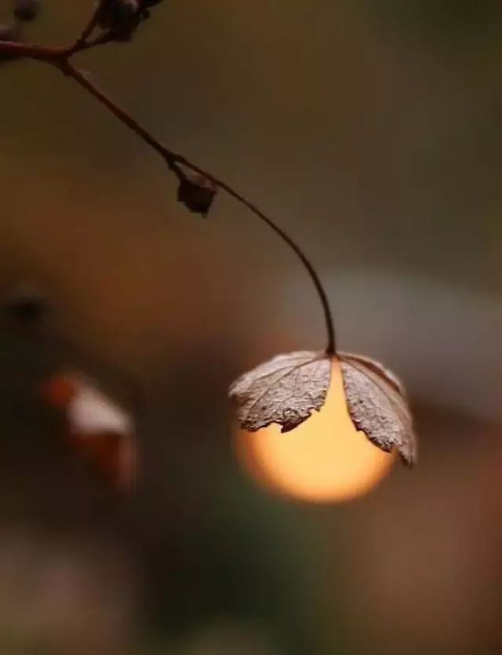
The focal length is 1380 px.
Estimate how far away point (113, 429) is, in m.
0.300
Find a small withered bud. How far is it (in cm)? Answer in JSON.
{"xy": [197, 193], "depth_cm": 21.8}
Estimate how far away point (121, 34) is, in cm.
20.4
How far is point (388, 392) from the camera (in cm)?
23.1
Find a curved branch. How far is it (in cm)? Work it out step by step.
Location: (216, 180)
Opposite edges: (66, 63), (334, 329)
Size in the image = √((334 - 66)² + (329 - 63)²) = 378 px
Actual size ≈ 5.8 cm
Distance from the camera = focal length × actual size / size in the image = 1380 × 5.8 / 378 = 21.2 cm
